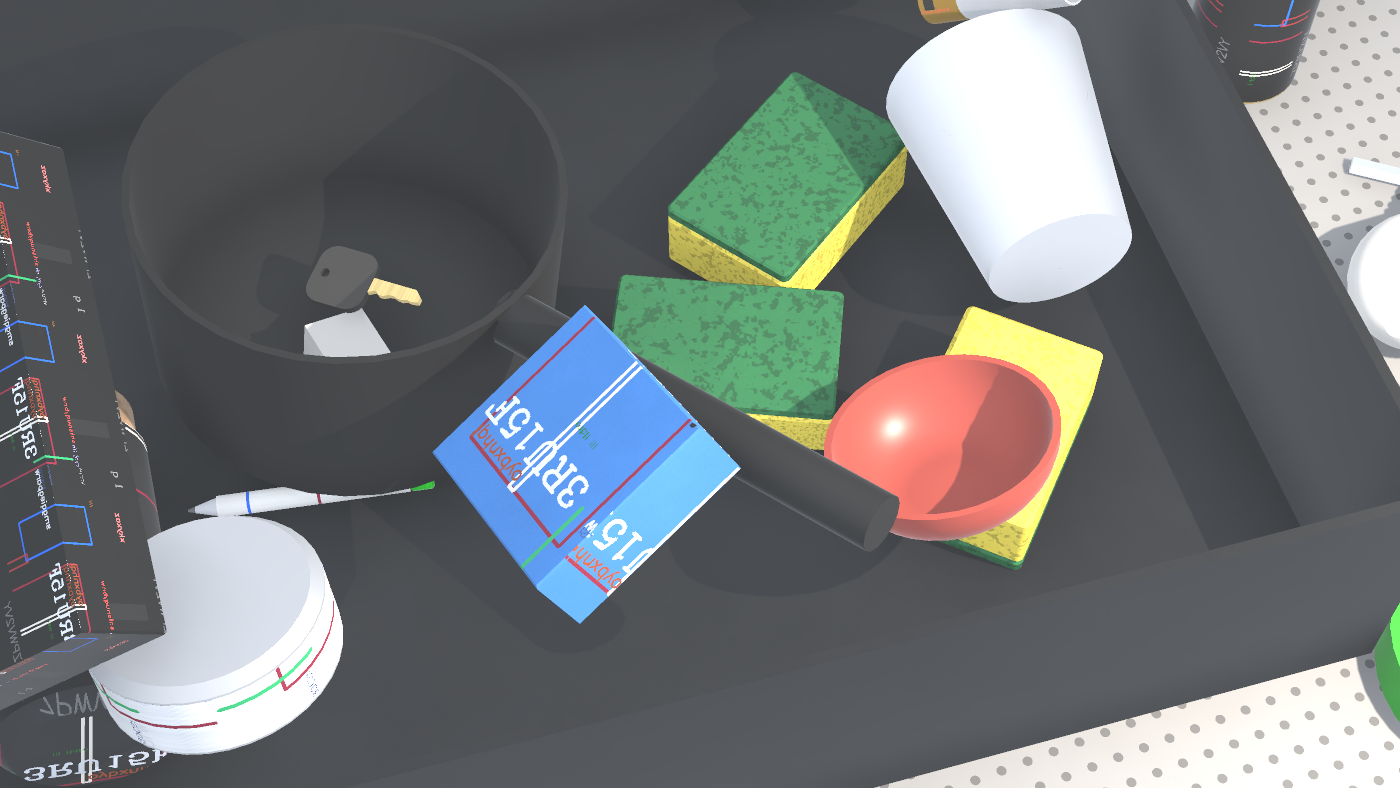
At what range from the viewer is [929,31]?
1.024 meters

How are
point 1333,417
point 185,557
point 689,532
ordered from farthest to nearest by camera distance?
point 689,532
point 1333,417
point 185,557

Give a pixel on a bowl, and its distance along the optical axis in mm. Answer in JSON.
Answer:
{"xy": [950, 442], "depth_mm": 852}

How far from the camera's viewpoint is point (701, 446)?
28.86 inches

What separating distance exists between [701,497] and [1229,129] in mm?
271

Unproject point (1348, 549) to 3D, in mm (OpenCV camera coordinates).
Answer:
(226, 54, 760)

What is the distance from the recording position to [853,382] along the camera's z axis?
0.916m

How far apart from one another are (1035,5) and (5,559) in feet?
1.491

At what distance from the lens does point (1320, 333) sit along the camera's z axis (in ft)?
2.682

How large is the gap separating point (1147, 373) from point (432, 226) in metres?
0.313

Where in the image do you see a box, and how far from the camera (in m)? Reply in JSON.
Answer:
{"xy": [583, 464], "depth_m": 0.747}

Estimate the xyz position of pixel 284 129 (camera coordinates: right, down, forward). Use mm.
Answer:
(-176, -112, 924)

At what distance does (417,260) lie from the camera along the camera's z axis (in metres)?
0.938

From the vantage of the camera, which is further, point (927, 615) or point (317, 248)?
point (317, 248)

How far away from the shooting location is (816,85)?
958 millimetres

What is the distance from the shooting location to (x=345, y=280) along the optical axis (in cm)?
89.8

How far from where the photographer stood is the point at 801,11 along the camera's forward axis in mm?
1031

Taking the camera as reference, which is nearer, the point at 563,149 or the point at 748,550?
the point at 748,550

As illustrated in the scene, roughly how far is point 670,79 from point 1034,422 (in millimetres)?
275
